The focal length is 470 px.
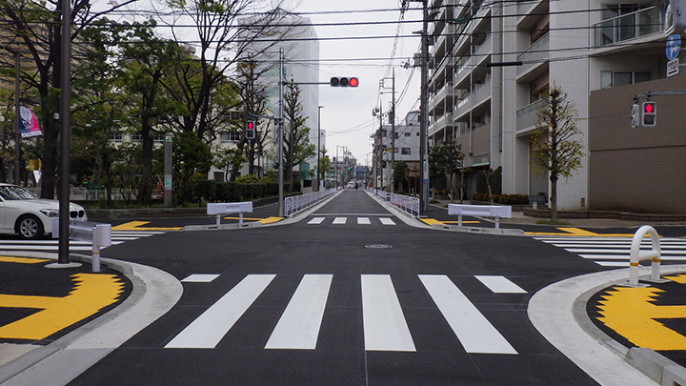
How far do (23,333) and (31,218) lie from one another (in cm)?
991

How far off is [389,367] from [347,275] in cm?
447

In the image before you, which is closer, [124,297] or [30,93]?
[124,297]

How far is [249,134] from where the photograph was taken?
20297mm

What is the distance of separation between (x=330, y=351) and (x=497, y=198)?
2571 centimetres

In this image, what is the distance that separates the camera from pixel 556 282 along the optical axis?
8328 mm

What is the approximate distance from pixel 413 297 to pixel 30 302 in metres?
5.54

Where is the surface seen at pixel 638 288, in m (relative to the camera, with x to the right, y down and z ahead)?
(4.97, 1.60, 7.87)

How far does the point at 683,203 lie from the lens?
20.2m

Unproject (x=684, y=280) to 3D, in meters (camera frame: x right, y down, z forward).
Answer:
(6.23, 1.60, 8.55)

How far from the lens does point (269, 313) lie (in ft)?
20.4

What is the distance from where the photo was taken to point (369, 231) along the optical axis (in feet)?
56.7

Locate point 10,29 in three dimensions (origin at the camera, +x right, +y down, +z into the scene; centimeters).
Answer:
(-1376, -677, 1934)

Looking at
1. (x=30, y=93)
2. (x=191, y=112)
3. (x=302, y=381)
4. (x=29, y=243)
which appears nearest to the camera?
(x=302, y=381)

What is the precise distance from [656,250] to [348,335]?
6313mm

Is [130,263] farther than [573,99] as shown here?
No

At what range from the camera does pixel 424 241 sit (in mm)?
14188

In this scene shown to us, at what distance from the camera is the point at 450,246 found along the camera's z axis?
518 inches

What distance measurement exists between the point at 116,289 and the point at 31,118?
711 inches

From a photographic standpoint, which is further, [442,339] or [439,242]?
[439,242]

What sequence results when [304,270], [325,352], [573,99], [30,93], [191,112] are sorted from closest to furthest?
[325,352] → [304,270] → [573,99] → [191,112] → [30,93]

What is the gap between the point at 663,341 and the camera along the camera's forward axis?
5.05 m

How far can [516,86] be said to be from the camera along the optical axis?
30.5 metres
